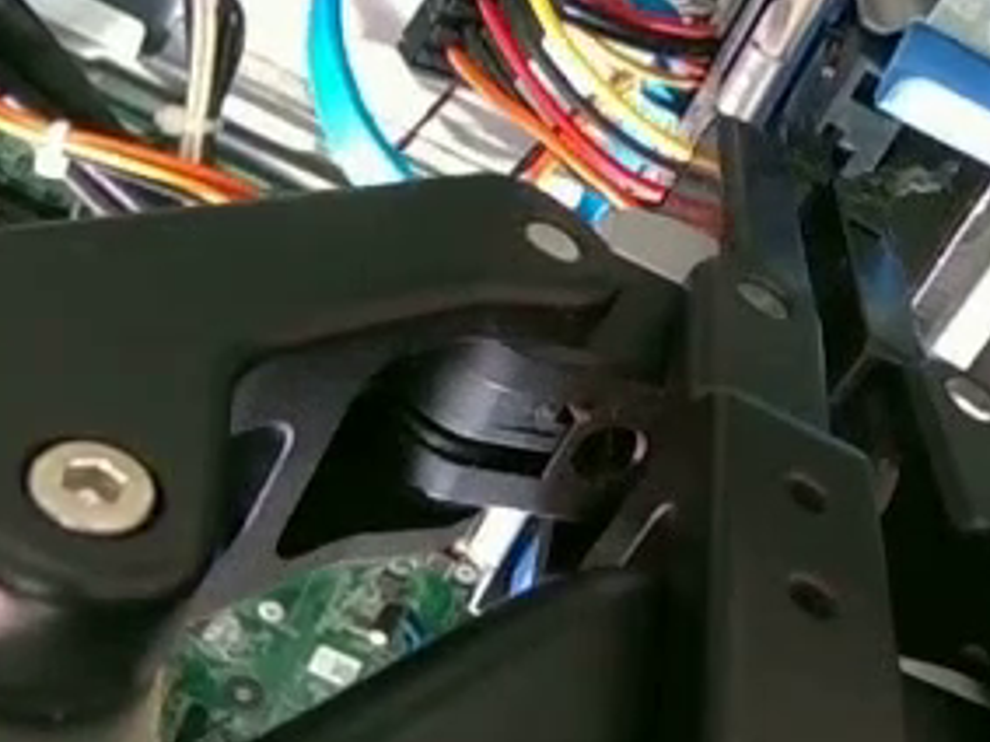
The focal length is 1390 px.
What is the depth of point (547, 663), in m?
0.08
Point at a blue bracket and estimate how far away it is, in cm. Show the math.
Location: (942, 75)
Opposite edges: (933, 139), (978, 52)
Span in the image = √((978 - 933)² + (139 - 52)²) = 98 px
Actual span ≈ 1.1 cm
Distance = focal length × actual span / span in the image = 1390 × 1.1 / 98 = 15.6 cm
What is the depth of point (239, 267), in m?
0.09
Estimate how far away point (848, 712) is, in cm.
7.5
